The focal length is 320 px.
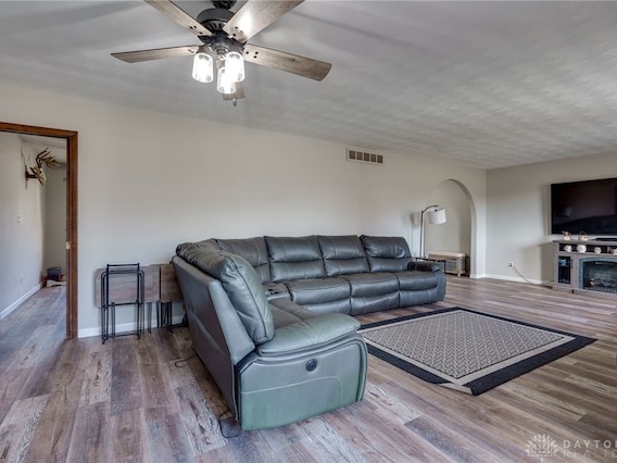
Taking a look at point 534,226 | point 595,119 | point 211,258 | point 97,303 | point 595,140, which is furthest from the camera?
point 534,226

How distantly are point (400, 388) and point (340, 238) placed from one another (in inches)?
103

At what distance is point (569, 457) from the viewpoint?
1632 mm

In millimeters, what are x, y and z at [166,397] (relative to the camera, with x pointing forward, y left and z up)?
(2097, 956, -1114)

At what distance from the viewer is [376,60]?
2522 millimetres

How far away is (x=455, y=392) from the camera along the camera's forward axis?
222 centimetres

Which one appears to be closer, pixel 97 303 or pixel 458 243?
pixel 97 303

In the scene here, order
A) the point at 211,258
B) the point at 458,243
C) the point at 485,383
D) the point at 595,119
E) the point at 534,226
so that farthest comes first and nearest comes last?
the point at 458,243
the point at 534,226
the point at 595,119
the point at 485,383
the point at 211,258

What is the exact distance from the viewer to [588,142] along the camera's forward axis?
503cm

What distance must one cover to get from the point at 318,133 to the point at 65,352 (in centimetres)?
385

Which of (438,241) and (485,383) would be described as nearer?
(485,383)

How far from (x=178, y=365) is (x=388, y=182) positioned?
178 inches

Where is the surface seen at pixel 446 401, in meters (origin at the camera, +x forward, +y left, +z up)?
(2.11, -0.91, -1.12)

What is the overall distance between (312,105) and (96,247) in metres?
2.79

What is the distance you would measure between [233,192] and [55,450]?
121 inches

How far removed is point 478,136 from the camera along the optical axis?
15.2 ft

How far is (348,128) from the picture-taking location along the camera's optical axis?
4316mm

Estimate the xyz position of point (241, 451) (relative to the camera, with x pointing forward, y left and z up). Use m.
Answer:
(1.61, 0.34, -1.13)

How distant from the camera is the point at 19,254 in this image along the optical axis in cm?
435

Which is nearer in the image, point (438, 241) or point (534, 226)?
point (534, 226)

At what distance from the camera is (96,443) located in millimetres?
1627

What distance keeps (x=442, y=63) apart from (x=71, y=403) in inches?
144

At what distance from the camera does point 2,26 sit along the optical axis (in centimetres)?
203
